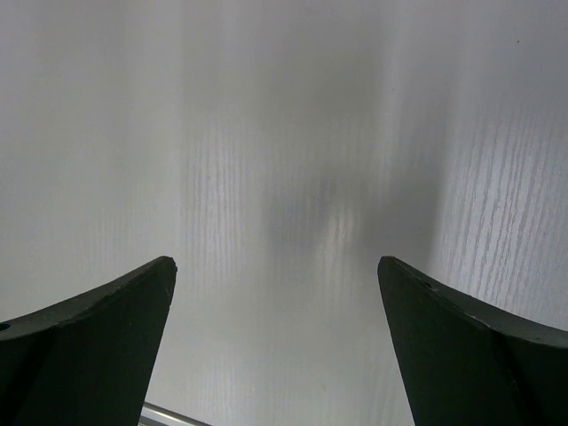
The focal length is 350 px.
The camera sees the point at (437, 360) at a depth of ninety-three millimetres.
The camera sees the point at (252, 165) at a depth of two hundred eleven millimetres.
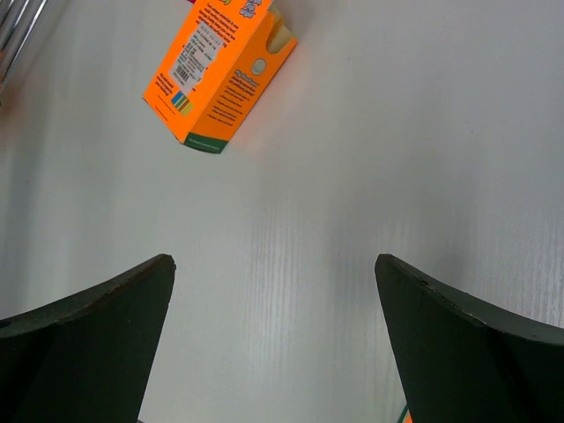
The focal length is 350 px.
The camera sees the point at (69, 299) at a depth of ninety-five millimetres.
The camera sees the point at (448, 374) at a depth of eighty-four millimetres.
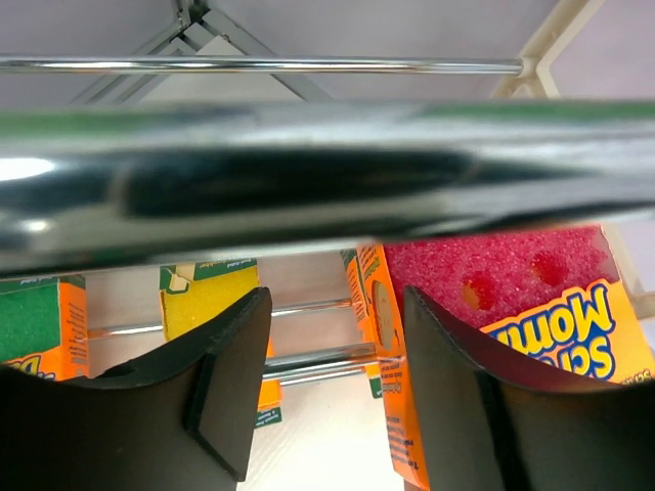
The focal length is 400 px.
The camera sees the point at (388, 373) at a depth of one hundred sixty-three millimetres.
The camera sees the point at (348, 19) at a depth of three hundred fifty-five millimetres.
